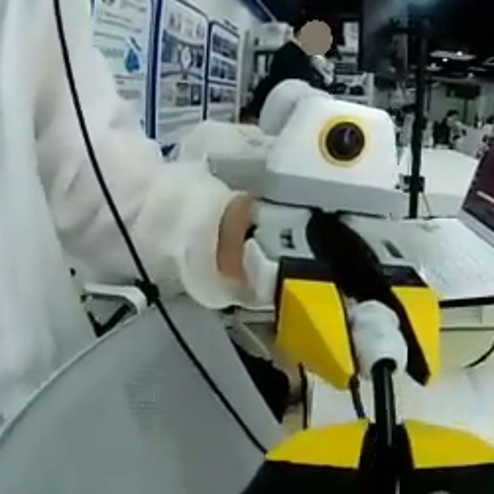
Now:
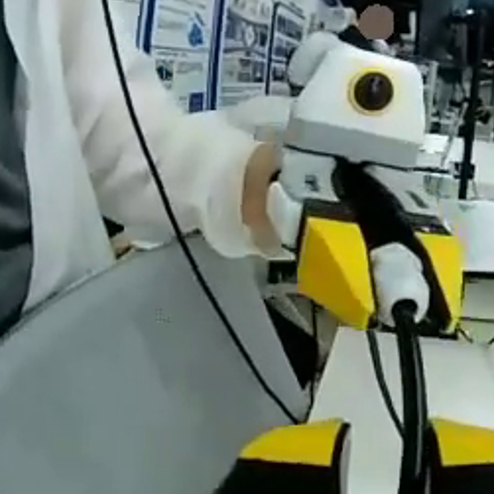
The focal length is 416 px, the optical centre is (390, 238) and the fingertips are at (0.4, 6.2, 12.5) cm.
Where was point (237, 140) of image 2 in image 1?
[214, 192]
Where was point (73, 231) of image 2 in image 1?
[38, 294]
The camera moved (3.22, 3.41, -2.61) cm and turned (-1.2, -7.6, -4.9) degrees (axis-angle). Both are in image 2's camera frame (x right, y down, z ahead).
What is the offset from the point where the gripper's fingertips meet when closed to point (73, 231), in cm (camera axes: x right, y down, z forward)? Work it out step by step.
Same point in image 1: (38, 294)
Lens distortion: too large to triangulate
Depth by eye ~ 23.5 cm
Right of the camera ~ -22.7 cm
Down from the camera ~ -0.5 cm
From the fingertips = (right, down, depth) - fingertips = (-22.7, -0.5, 23.5) - (0.4, 6.2, 12.5) = (-23.1, -6.7, 11.0) cm
Is that point where the fingertips would close? no
